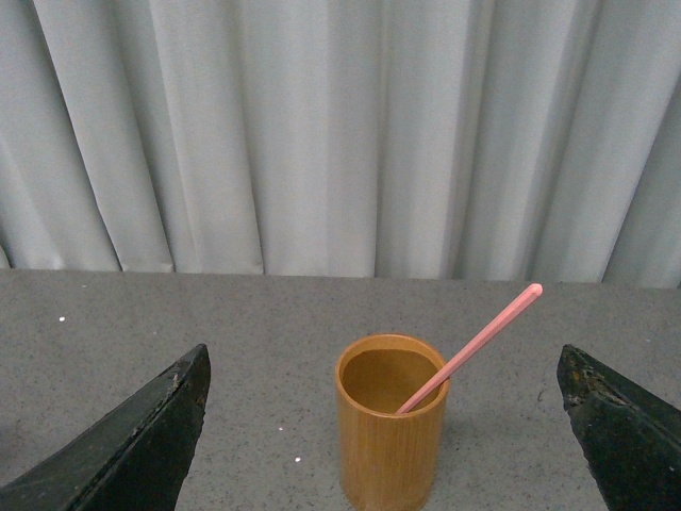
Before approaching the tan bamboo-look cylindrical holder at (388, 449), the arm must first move 2.5 cm to the right and 18.9 cm down.
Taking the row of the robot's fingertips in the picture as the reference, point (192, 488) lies below it.
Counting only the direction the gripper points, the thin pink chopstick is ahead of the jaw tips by 12.8 cm.
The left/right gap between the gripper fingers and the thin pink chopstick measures 10.4 cm to the right.
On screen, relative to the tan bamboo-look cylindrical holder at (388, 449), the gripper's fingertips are higher.
